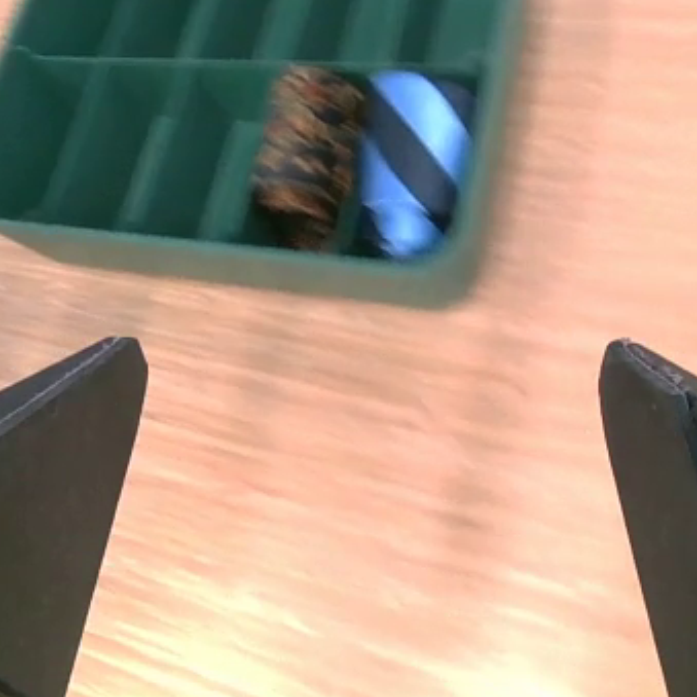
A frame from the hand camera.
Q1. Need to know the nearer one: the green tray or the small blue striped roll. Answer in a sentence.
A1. It looks like the small blue striped roll is nearer.

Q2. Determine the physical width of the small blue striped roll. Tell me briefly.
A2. Around 5.0 cm across.

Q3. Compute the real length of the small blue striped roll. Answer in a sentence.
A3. It's 8.5 cm long.

